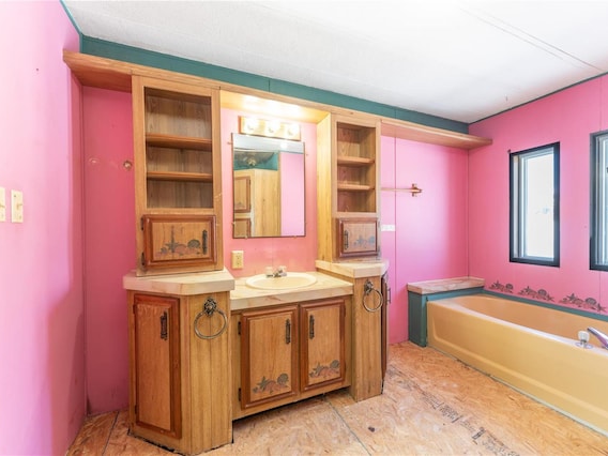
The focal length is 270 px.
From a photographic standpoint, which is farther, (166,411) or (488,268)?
(488,268)

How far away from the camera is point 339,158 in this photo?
7.07 feet

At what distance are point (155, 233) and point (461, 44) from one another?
87.7 inches

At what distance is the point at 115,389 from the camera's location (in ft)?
6.03

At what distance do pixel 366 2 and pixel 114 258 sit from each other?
211cm

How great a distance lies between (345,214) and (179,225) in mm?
1182

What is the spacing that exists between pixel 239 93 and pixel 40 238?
1297mm

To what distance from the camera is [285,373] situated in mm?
1708

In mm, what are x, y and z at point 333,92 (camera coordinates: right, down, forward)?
(261, -1182, 2380)

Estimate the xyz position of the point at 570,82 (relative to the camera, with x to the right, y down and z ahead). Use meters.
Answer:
(2.20, -1.20, 2.17)

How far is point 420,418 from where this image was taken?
5.56 ft

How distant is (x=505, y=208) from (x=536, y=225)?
0.31 m

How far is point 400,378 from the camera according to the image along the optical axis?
7.04ft

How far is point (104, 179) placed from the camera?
1791mm

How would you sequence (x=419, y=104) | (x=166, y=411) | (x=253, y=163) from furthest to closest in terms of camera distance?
(x=419, y=104) > (x=253, y=163) > (x=166, y=411)

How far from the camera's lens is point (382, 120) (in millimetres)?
2276

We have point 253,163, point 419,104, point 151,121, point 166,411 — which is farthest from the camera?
point 419,104

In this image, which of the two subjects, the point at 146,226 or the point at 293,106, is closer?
the point at 146,226

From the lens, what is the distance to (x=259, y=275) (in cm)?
213

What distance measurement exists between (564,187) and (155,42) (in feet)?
11.0

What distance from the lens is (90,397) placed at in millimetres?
1791

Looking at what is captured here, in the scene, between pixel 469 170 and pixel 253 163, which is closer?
pixel 253 163

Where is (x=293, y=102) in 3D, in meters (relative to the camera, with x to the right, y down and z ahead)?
(-0.07, -0.89, 1.95)
